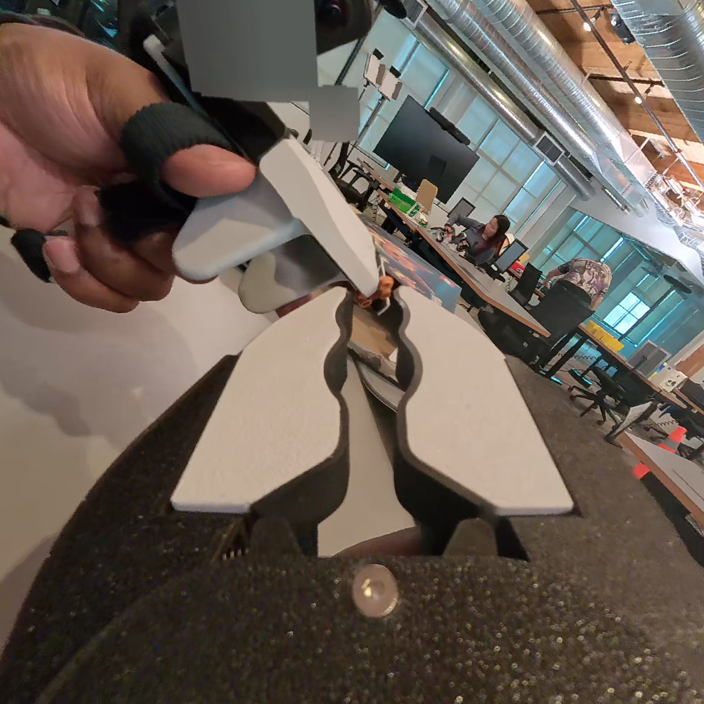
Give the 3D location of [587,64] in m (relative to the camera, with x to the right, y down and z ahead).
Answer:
(2.868, -3.484, 4.327)

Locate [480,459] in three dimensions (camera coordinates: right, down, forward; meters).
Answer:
(0.024, 0.019, 0.072)

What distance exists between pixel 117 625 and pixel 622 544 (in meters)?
0.069

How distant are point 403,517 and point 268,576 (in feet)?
0.828

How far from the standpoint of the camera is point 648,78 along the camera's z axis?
3.761 m

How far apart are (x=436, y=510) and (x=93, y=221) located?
16.4 centimetres

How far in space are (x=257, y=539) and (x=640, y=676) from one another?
4.9 centimetres

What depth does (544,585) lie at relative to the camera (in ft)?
0.170

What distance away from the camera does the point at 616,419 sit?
4.889 meters

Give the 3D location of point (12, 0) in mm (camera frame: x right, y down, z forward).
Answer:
(-2534, -2649, 2884)

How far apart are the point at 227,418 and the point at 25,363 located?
200 mm

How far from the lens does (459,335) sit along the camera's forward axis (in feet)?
0.331

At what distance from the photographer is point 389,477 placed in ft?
1.018

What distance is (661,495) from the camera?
1.471 metres

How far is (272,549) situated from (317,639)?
1.4 centimetres

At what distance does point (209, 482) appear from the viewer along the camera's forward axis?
70 mm

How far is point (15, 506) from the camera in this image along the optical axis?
0.170 m

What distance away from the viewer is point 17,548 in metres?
0.160
